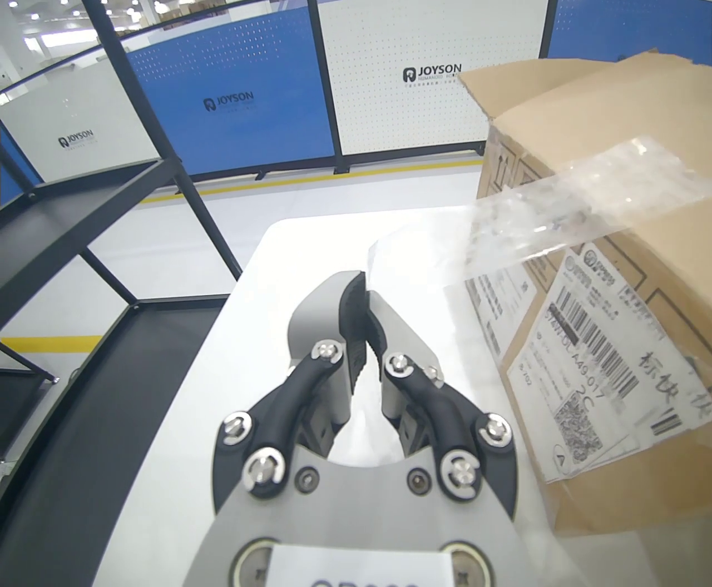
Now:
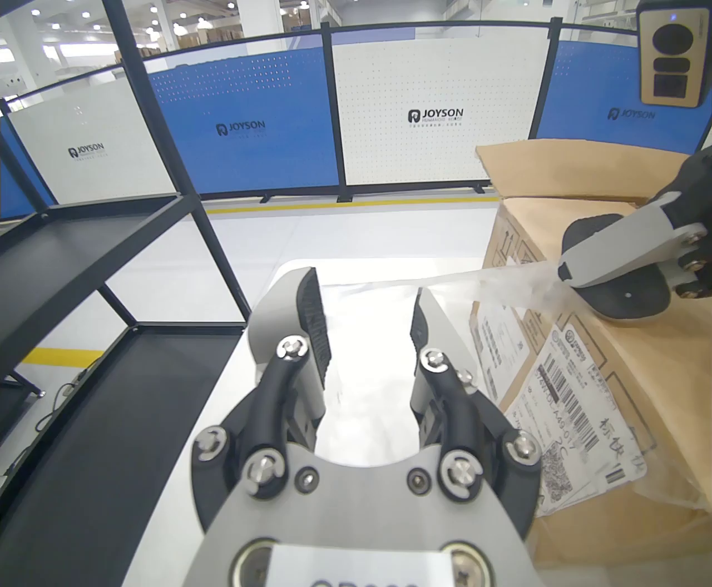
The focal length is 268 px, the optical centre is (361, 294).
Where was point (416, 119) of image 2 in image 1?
[411, 78]
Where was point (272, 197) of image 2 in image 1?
[268, 173]
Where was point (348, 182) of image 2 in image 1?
[344, 152]
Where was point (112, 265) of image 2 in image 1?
[94, 229]
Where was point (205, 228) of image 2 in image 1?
[192, 197]
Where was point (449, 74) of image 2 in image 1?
[445, 28]
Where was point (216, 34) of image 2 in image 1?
[198, 7]
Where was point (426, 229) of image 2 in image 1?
[427, 196]
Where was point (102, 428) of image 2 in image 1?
[110, 402]
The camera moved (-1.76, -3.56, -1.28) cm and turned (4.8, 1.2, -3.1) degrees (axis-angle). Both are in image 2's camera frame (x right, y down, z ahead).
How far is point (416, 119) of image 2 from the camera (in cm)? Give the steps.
Match in image 1: (411, 78)
Lens distortion: too large to triangulate
Estimated depth ≈ 208.9 cm
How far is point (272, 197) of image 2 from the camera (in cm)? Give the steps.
Match in image 1: (268, 173)
Lens distortion: small
With the camera's turn undone = (268, 173) rotated by (-4.8, -1.2, 3.1) degrees = (271, 194)
Parallax in y = 194 - 197 = -3 px, too small to triangulate
Estimated depth ≈ 264.5 cm
